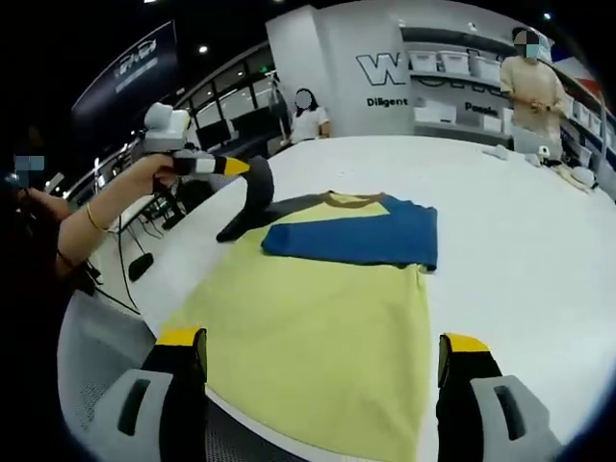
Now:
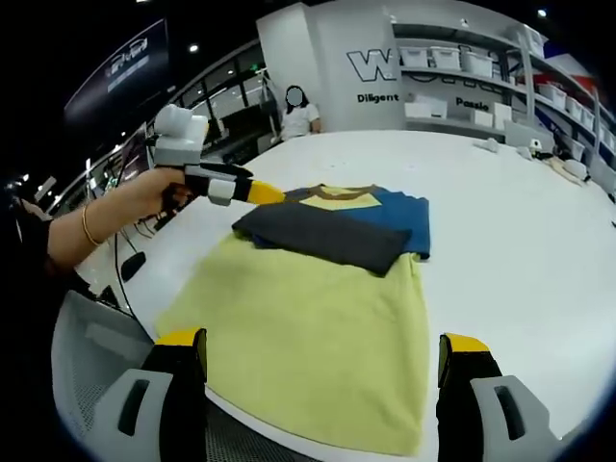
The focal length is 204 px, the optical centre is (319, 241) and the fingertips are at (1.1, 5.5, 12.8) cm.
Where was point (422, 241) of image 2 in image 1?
[429, 251]
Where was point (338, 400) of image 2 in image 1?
[338, 405]
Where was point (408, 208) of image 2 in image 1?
[416, 217]
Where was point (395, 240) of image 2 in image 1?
[402, 249]
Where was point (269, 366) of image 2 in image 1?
[272, 370]
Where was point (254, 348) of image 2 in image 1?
[259, 353]
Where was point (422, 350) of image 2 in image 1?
[424, 361]
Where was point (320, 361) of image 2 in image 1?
[322, 367]
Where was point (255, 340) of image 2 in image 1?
[260, 344]
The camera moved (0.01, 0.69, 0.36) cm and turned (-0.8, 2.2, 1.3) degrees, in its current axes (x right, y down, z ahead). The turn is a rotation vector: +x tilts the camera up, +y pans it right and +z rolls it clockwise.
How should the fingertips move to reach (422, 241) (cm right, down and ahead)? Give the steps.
In image 1: (429, 251)
Lens distortion: small
With the camera's turn undone = (429, 251) rotated by (0.8, -2.2, -1.3) degrees = (419, 246)
Parallax in y = 246 - 241 = 5 px, too small to triangulate
Estimated depth ≈ 25.6 cm
Right of the camera ≈ 14.1 cm
Down from the camera ≈ 0.0 cm
From the fingertips = (right, down, depth) - fingertips = (14.1, 0.0, 25.6) - (1.1, 5.5, 12.8) = (13.0, -5.5, 12.8) cm
Would closing now pinch that exact spot? no
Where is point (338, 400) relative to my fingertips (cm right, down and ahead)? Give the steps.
In image 1: (338, 405)
Lens distortion: too large to triangulate
Estimated depth ≈ 13.9 cm
Right of the camera ≈ 1.7 cm
Down from the camera ≈ 14.1 cm
From the fingertips = (right, down, depth) - fingertips = (1.7, 14.1, 13.9) - (1.1, 5.5, 12.8) = (0.6, 8.6, 1.1) cm
Would closing now pinch that exact spot? no
